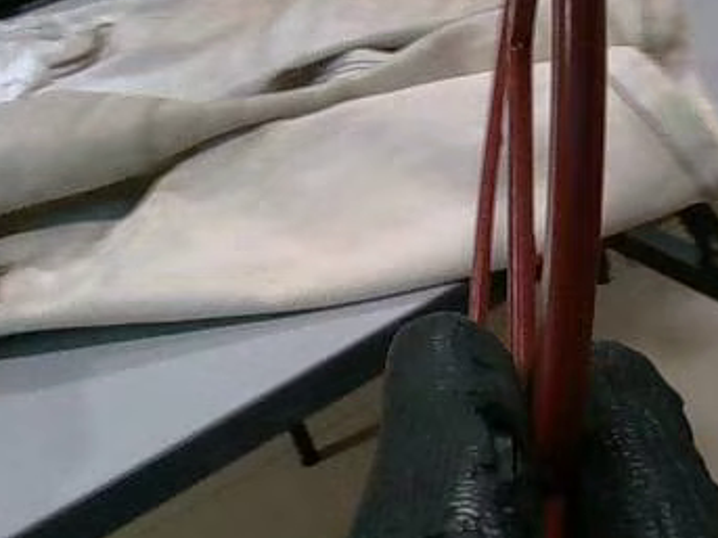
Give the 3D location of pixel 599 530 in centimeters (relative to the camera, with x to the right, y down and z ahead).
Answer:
(1.8, 2.0, 6.1)

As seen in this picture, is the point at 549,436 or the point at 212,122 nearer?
the point at 549,436

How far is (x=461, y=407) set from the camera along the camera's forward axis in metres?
0.066

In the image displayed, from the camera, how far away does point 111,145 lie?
1.074 ft

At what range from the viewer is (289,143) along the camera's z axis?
31.1 cm

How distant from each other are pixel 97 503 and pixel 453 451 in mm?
186

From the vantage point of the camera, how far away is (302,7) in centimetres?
46.7

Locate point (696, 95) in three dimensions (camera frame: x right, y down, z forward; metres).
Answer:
(0.108, -0.056, 0.264)

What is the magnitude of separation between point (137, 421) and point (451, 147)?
0.130 m

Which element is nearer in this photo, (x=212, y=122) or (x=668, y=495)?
(x=668, y=495)

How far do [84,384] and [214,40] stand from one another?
10.66 inches

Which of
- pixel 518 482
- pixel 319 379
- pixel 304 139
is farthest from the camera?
pixel 304 139

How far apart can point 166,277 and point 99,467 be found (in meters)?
0.070

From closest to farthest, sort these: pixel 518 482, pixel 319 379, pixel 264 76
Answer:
pixel 518 482
pixel 319 379
pixel 264 76

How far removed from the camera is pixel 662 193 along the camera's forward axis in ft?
0.823

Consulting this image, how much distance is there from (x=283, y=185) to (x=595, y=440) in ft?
0.800

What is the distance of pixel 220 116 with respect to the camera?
0.322 metres

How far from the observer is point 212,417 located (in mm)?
238

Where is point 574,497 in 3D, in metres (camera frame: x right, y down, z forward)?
(0.017, 0.018, 0.066)

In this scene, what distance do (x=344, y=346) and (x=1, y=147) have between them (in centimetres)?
16.9

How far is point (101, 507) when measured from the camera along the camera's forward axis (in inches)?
8.91

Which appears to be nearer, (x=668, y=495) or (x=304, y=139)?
(x=668, y=495)

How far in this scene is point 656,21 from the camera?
316mm
